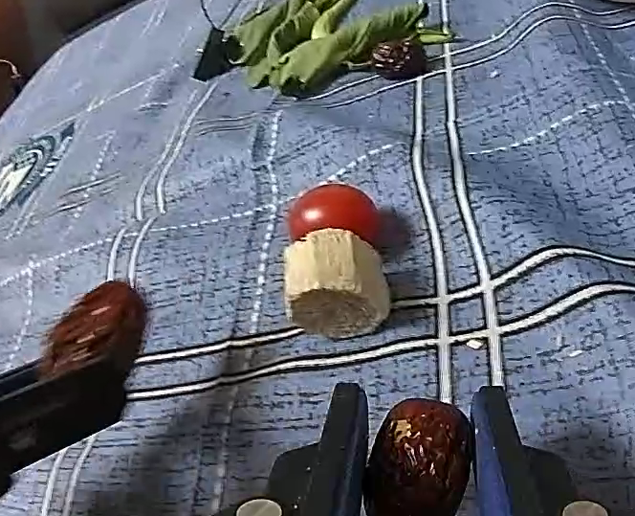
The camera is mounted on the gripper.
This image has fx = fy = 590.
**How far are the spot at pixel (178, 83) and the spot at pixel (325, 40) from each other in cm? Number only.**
15

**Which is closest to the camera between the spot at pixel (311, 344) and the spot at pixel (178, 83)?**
spot at pixel (311, 344)

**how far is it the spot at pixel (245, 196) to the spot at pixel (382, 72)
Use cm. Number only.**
9

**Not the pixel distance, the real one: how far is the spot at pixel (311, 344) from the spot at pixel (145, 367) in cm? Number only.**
8

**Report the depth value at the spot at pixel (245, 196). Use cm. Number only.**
27

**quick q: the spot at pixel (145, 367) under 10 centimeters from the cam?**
No.

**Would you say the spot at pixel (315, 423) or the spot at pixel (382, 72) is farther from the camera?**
spot at pixel (382, 72)

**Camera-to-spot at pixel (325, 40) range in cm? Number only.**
31

